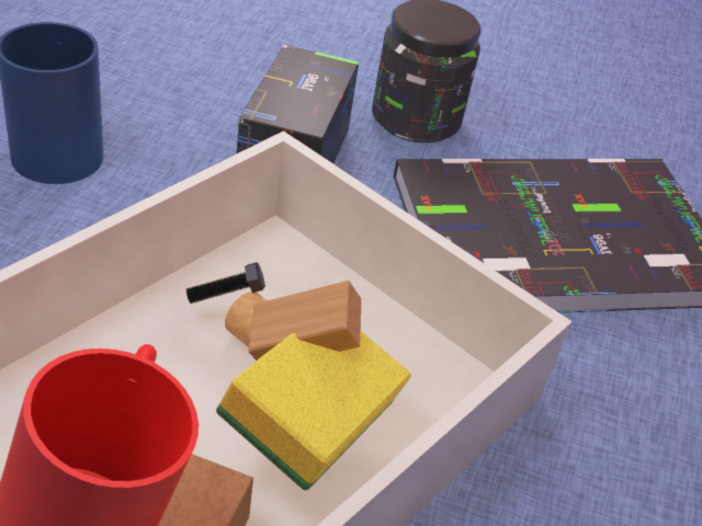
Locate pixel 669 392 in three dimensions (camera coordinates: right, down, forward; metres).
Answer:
(0.225, 0.092, 0.680)

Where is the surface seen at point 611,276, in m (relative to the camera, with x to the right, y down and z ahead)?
(0.199, 0.010, 0.736)

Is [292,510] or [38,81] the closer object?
[292,510]

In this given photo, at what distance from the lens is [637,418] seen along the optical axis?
659 millimetres

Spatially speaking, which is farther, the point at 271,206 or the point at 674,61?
the point at 674,61

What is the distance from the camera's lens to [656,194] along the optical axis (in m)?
0.82

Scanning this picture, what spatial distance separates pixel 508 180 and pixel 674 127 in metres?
0.24

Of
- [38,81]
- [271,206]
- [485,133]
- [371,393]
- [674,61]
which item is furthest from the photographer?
[674,61]

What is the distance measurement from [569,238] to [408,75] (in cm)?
19.6

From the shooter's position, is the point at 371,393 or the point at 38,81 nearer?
the point at 371,393

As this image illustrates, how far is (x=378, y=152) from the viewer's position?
2.786 ft

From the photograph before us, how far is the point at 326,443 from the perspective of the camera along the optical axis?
0.52 meters

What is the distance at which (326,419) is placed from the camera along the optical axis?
53.4cm

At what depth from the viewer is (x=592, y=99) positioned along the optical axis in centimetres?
96.6

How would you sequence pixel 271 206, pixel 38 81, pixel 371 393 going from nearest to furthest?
pixel 371 393 < pixel 38 81 < pixel 271 206

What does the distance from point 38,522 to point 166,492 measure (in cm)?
5.5

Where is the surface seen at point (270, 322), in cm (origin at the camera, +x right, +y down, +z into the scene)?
(-4.9, 3.6, 58.7)

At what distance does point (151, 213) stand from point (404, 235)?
0.566 feet

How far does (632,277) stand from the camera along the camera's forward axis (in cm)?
73.8

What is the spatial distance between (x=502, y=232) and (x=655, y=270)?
4.76 inches

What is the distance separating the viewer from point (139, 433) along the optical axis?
48.0 cm

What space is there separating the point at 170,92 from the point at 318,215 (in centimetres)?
23.7

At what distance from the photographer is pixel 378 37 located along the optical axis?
100.1 cm
